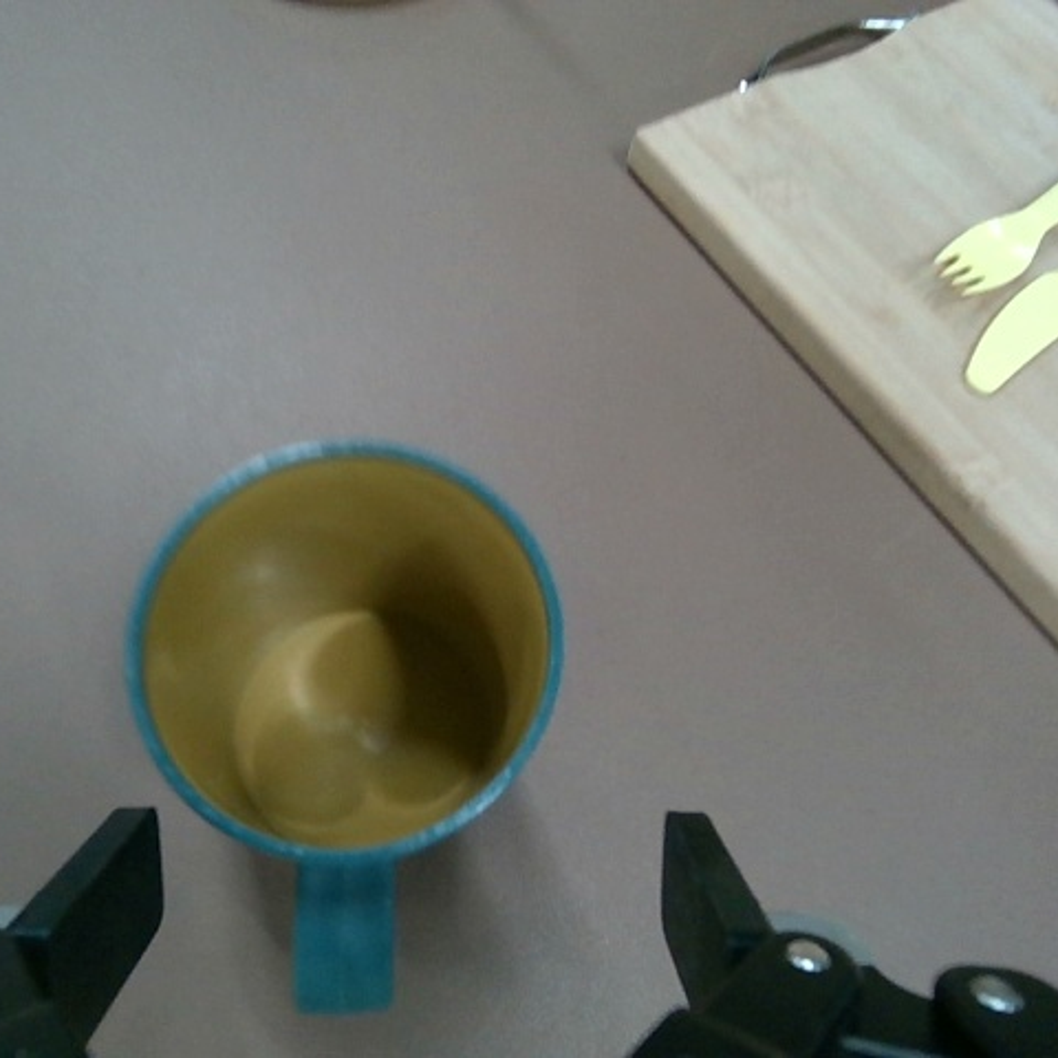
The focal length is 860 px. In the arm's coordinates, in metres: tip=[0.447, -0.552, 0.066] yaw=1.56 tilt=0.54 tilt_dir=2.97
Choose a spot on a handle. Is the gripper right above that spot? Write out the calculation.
Handle: at (342, 937)
Going straight down, the gripper lands at: (411, 861)
Error right in the picture ≈ -0.013 m
Error up in the picture ≈ -0.013 m
Picture right, in the arm's axes = (cos(yaw), sin(yaw)) = (cos(1.56), sin(1.56)) = (0.011, 1.000)
Picture up, in the arm's axes = (-sin(yaw), cos(yaw)) = (-1.000, 0.011)
Move = error right · picture right + error up · picture up = -0.013 · (0.011, 1.000) + (-0.013) · (-1.000, 0.011) = (0.013, -0.013) m
Goal = tip + move = (0.447, -0.552) + (0.013, -0.013) = (0.460, -0.565) m
Distance to move = √(0.013² + (-0.013)²) = 0.018 m
Lined up (within 0.02 m)? 0.018 < 0.02, so yes
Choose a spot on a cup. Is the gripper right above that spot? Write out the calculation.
Cup: at (342, 640)
Going straight down, the gripper lands at: (411, 861)
Error right in the picture ≈ -0.020 m
Error up in the picture ≈ 0.070 m
Picture right, in the arm's axes = (cos(yaw), sin(yaw)) = (cos(1.56), sin(1.56)) = (0.011, 1.000)
Picture up, in the arm's axes = (-sin(yaw), cos(yaw)) = (-1.000, 0.011)
Move = error right · picture right + error up · picture up = -0.020 · (0.011, 1.000) + 0.070 · (-1.000, 0.011) = (-0.070, -0.019) m
Goal = tip + move = (0.447, -0.552) + (-0.070, -0.019) = (0.377, -0.571) m
Distance to move = √((-0.070)² + (-0.019)²) = 0.073 m
Lined up (within 0.02 m)? 0.073 ≥ 0.02, so no
